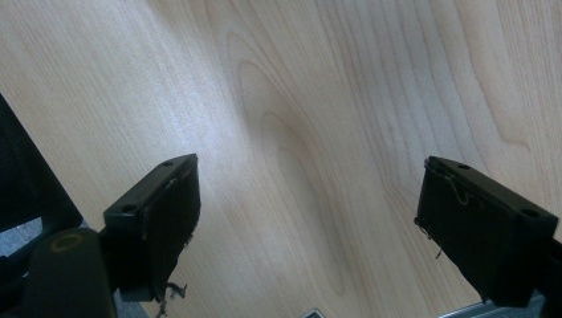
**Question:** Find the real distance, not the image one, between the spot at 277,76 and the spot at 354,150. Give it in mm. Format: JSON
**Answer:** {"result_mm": 60}

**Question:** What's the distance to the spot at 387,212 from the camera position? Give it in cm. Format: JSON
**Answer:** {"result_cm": 17.4}

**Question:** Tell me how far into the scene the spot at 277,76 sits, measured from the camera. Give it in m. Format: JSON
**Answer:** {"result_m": 0.153}

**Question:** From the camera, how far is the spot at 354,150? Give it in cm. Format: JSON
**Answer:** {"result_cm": 16.4}

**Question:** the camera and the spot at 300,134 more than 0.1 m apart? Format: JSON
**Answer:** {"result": true}

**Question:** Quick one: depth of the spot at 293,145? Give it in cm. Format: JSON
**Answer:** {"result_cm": 16.2}

